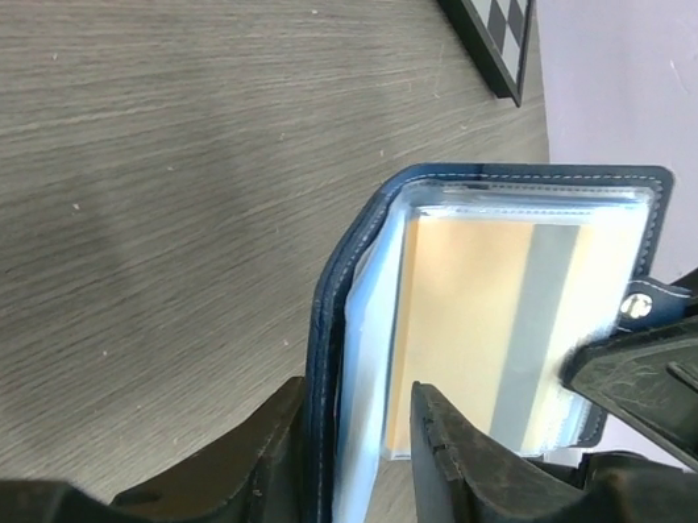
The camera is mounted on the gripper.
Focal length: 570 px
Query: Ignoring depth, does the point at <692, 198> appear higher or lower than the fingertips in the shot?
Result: Higher.
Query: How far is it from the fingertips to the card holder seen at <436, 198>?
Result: 0.054 metres.
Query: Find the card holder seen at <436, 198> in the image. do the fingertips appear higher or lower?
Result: Lower.
